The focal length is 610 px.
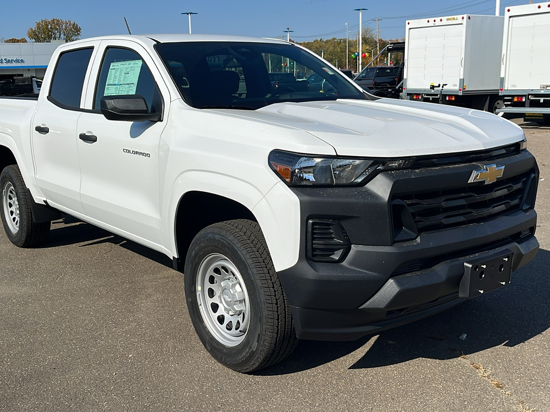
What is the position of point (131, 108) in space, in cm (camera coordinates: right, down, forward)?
(-88, -60, 370)

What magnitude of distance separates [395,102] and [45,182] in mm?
2988

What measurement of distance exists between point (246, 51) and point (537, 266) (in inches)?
118

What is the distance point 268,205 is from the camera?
2.98m

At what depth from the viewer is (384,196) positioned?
285cm

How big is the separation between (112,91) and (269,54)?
1.22m

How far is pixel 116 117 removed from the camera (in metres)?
3.83

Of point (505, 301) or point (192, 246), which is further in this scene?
point (505, 301)

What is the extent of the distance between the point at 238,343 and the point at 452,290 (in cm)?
118

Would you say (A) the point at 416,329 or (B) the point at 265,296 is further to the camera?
(A) the point at 416,329

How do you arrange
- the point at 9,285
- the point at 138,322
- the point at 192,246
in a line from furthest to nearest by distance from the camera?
the point at 9,285 > the point at 138,322 > the point at 192,246

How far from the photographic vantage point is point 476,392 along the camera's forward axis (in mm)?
3243

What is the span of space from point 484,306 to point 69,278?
330cm

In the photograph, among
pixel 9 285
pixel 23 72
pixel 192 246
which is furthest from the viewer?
pixel 23 72

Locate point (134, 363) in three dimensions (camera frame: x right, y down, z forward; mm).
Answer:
(-833, 934, 3566)

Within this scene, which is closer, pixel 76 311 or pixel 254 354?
pixel 254 354

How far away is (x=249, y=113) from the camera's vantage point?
3.65m

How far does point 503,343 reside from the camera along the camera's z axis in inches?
150

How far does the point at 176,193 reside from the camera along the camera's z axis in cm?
363

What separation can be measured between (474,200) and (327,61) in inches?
107

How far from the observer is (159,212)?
388 cm

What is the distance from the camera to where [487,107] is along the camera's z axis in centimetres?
2063

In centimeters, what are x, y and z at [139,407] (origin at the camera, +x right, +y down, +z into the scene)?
(-70, 104, 310)
